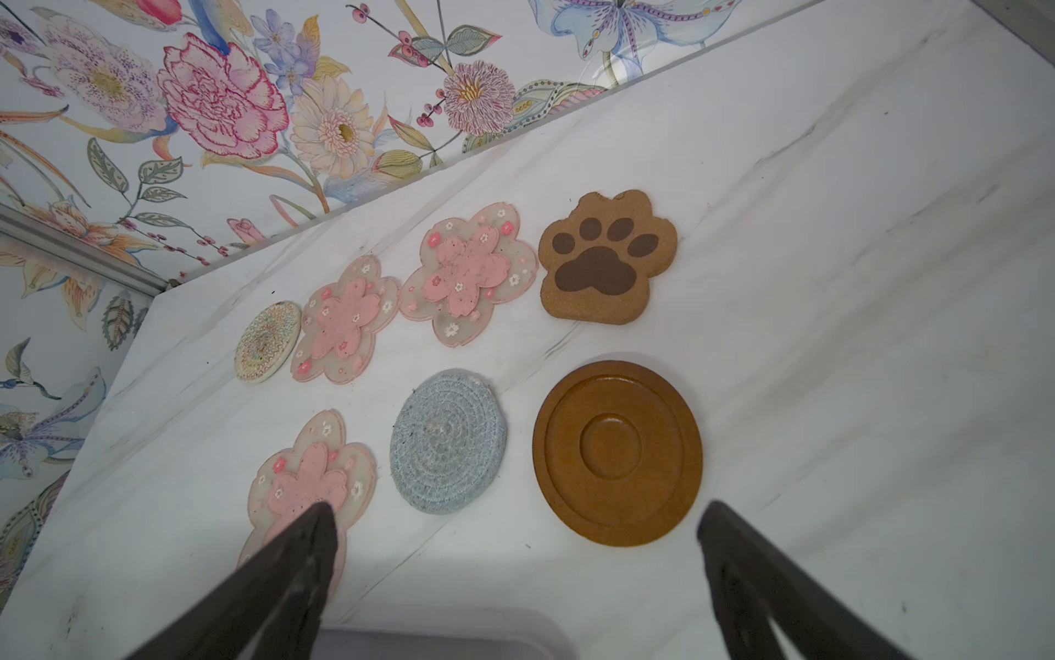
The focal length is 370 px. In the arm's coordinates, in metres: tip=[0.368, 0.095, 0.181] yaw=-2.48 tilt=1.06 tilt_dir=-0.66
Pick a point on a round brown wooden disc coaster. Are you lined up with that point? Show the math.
Round brown wooden disc coaster: pixel (617, 434)
Where the gripper would land if lowered vertically: (617, 535)
Offset right in the picture ≈ 0.008 m
Offset up in the picture ≈ 0.056 m
Picture right, in the arm's axes = (cos(yaw), sin(yaw)) = (cos(-2.48), sin(-2.48)) = (-0.789, -0.614)
Picture up, in the arm's axes = (-sin(yaw), cos(yaw)) = (0.614, -0.789)
Move = offset right × picture right + offset up × picture up = 0.008 × (-0.789, -0.614) + 0.056 × (0.614, -0.789) = (0.028, -0.049) m
New position = tip + move = (0.368, 0.095) + (0.028, -0.049) = (0.396, 0.046) m
Distance to move = √(0.028² + (-0.049)²) = 0.056 m
Lined up (within 0.02 m)? 0.056 ≥ 0.02, so no
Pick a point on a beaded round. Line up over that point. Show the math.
Beaded round: pixel (448, 432)
Where the gripper would land if lowered vertically: (617, 535)
Offset right in the picture ≈ -0.127 m
Offset up in the picture ≈ 0.072 m
Picture right, in the arm's axes = (cos(yaw), sin(yaw)) = (cos(-2.48), sin(-2.48)) = (-0.789, -0.614)
Picture up, in the arm's axes = (-sin(yaw), cos(yaw)) = (0.614, -0.789)
Move = offset right × picture right + offset up × picture up = -0.127 × (-0.789, -0.614) + 0.072 × (0.614, -0.789) = (0.144, 0.021) m
New position = tip + move = (0.368, 0.095) + (0.144, 0.021) = (0.512, 0.116) m
Distance to move = √(0.144² + 0.021²) = 0.146 m
Lined up to begin with (within 0.02 m)? 0.146 ≥ 0.02, so no
